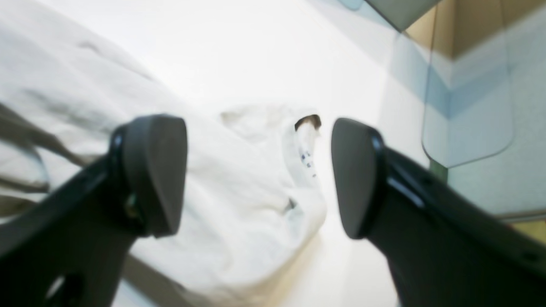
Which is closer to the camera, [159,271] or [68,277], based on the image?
[68,277]

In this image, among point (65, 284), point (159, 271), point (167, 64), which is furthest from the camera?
point (167, 64)

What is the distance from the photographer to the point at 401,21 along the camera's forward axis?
59.3 centimetres

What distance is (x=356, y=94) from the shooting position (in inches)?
18.75

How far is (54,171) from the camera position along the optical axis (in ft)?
0.750

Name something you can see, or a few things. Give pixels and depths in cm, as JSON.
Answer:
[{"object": "t-shirt", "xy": [236, 194], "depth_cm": 29.6}]

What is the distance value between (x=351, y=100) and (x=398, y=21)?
0.257 meters

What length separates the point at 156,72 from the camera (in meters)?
0.315

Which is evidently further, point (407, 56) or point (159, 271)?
point (407, 56)

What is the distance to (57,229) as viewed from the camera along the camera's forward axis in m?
0.058

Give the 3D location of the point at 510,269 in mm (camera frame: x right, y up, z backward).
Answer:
(41, -20, -51)

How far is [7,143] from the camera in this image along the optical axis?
223 mm

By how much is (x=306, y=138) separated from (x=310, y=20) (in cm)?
21.9

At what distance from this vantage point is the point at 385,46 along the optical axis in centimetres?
56.7

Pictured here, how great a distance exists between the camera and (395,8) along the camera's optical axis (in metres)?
0.577

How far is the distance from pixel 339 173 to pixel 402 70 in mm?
537

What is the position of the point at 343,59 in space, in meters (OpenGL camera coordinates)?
(0.116, 0.156, -0.489)

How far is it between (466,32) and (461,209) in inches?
30.94
